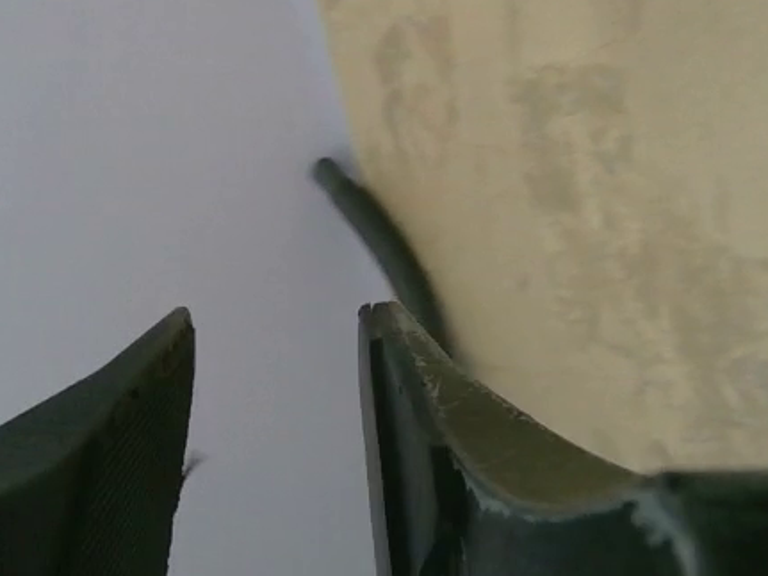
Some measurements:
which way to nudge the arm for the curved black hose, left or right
right

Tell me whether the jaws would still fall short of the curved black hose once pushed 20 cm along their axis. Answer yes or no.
yes

